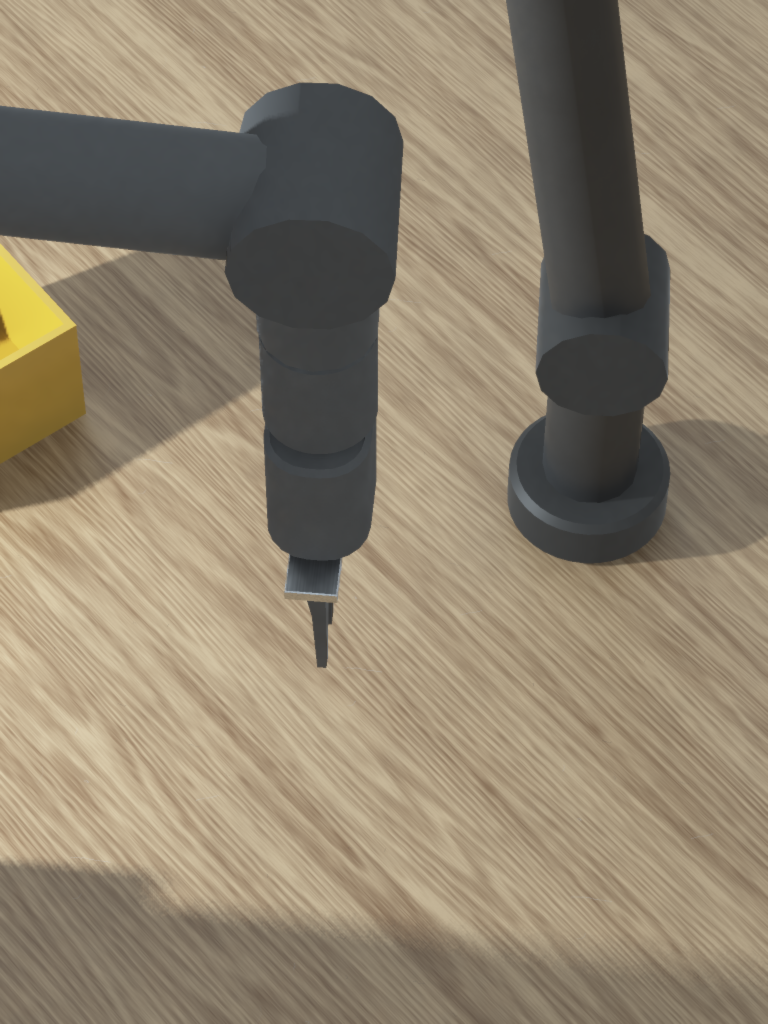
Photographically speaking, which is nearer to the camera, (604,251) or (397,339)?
(604,251)

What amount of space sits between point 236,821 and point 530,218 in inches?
17.72

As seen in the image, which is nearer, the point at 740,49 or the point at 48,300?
the point at 48,300

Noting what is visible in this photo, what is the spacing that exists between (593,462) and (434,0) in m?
0.432

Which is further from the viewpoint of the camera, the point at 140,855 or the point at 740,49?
the point at 740,49

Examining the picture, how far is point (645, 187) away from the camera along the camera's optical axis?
1.966 metres

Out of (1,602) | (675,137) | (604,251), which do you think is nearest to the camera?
(604,251)

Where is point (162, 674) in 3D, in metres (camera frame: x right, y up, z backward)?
(-0.119, -0.088, -1.757)

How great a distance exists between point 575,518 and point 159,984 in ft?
1.136

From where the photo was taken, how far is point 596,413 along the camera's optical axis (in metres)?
1.701

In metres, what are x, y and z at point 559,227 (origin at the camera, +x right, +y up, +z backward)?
(0.087, 0.140, -1.607)

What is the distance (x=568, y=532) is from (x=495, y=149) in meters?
0.312

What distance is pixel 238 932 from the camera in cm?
166.5

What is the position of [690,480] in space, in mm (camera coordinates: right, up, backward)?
(173, 18, -1836)

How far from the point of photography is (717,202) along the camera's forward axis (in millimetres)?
1959

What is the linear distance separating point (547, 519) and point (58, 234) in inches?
24.42

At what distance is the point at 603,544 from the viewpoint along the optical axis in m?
1.783

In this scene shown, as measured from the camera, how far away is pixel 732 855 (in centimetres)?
169.3

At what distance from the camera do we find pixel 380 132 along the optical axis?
121.4 centimetres

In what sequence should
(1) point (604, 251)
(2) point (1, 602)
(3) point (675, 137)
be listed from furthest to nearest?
(3) point (675, 137)
(2) point (1, 602)
(1) point (604, 251)

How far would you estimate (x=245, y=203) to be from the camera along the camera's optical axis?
1.194 meters

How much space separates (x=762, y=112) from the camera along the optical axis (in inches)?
78.86

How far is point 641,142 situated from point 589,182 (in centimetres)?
42.3
